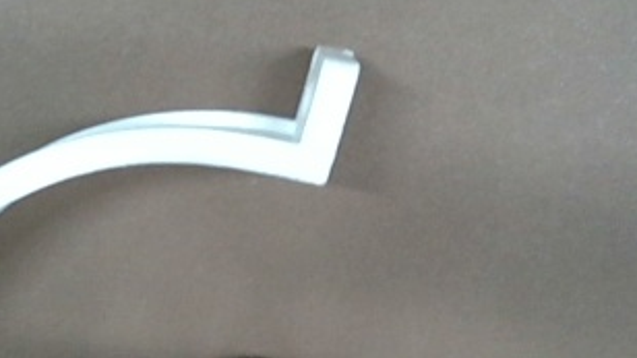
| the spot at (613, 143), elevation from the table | 0.0 in. |
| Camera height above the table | 7.0 in. |
